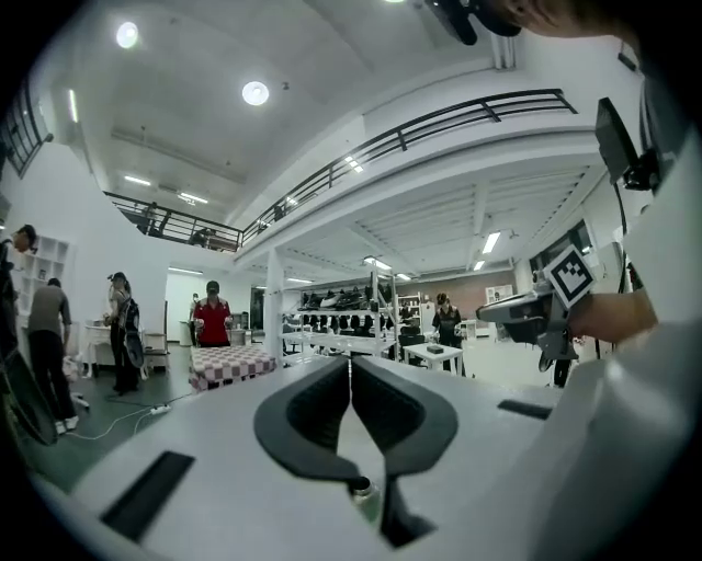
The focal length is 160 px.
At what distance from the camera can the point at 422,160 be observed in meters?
1.446

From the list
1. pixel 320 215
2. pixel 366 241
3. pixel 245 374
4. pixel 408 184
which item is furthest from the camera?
pixel 366 241

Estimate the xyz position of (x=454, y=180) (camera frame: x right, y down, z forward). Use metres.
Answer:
(1.053, -0.975, 1.356)

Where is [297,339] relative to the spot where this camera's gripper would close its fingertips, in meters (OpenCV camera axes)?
(-0.825, 0.930, 2.348)

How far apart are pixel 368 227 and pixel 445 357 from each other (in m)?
2.450

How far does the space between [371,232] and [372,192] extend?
132.6 cm

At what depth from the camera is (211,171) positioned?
163.32 inches

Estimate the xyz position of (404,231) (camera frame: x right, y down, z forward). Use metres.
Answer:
(1.077, -0.898, 3.111)

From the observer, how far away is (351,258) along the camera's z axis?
15.407 feet

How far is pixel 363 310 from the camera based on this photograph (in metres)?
1.860

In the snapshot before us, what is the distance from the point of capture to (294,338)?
251.4 cm

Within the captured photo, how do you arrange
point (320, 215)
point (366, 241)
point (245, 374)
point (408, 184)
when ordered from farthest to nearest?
point (366, 241) → point (320, 215) → point (408, 184) → point (245, 374)

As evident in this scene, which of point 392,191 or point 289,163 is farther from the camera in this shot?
point 289,163

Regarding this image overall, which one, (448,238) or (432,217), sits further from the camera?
(448,238)

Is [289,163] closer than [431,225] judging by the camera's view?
No

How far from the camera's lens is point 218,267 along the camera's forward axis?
4.105 m

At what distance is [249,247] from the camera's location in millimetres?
3631

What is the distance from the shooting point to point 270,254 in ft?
10.062

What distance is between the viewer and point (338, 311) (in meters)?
2.029

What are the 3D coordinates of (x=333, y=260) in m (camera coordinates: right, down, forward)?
(-0.462, -0.502, 4.861)

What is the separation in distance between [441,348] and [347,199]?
2.487m

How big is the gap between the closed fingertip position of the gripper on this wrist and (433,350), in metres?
2.600

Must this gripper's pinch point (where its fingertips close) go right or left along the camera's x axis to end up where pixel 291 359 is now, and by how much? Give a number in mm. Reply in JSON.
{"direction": "left", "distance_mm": 1035}

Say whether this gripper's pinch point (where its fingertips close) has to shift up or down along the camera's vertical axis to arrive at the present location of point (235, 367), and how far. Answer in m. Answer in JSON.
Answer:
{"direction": "down", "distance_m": 0.679}

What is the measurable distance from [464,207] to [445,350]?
2.258m

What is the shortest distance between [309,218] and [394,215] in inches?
52.91

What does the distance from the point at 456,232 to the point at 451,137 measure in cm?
229.1
